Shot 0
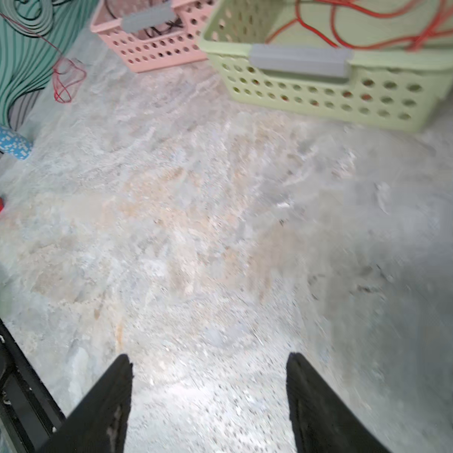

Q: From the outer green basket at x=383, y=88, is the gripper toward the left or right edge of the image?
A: left
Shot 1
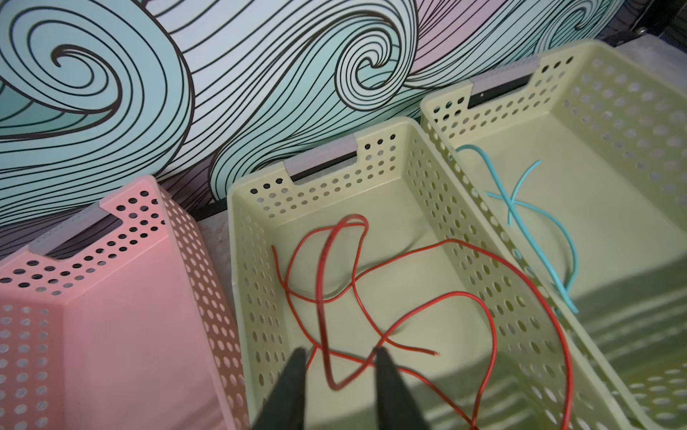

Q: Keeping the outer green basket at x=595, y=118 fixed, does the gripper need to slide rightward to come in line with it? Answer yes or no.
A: yes
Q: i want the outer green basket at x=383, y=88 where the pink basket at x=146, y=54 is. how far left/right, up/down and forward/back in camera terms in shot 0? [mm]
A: left: 219, up: 139, forward: 184
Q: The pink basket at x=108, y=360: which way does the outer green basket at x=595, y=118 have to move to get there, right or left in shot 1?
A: left
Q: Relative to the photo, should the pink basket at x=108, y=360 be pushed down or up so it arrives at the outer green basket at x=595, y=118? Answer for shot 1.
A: up
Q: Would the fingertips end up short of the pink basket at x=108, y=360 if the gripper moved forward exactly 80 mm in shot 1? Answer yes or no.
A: yes
